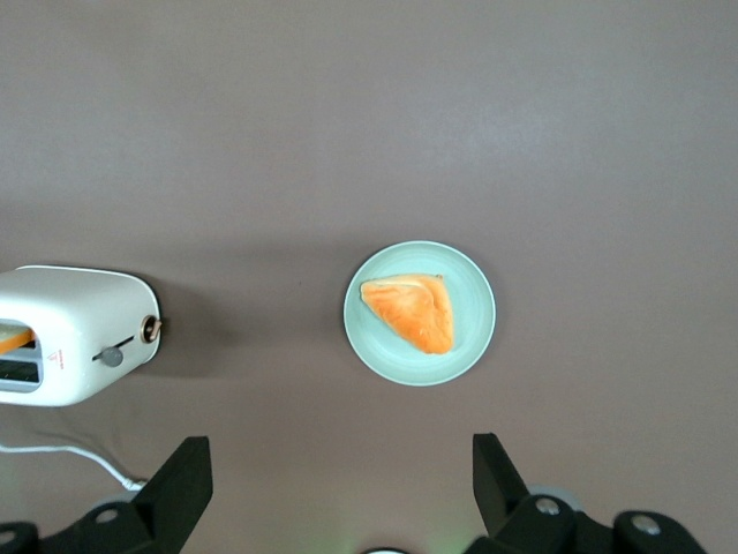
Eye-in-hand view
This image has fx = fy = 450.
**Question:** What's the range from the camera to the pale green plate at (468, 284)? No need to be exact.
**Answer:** 58 cm

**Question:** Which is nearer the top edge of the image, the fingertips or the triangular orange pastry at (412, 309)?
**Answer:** The triangular orange pastry at (412, 309)

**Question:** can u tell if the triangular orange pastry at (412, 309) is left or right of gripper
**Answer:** Right

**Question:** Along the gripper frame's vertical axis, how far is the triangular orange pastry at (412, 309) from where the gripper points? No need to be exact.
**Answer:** Down by 4 cm

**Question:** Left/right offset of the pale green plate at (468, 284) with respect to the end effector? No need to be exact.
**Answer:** Right by 13 cm

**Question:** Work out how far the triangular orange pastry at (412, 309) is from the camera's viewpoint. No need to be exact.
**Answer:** 56 cm

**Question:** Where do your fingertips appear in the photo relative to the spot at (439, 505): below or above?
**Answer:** Above

